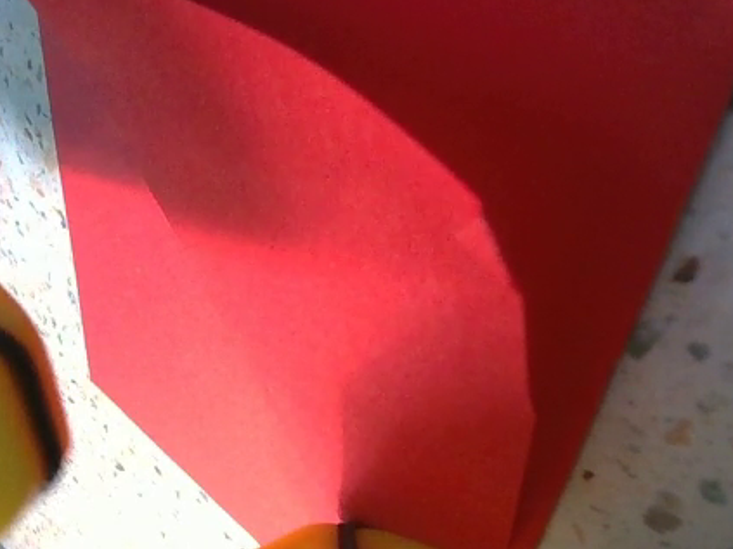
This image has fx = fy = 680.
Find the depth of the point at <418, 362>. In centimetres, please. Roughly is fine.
7 centimetres
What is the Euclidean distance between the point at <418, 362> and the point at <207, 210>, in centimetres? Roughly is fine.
4 centimetres
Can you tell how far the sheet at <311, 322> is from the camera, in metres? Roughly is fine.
0.08 metres
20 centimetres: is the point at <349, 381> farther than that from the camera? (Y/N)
N
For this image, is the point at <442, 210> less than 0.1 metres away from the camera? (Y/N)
Y
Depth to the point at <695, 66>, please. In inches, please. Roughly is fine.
2 inches
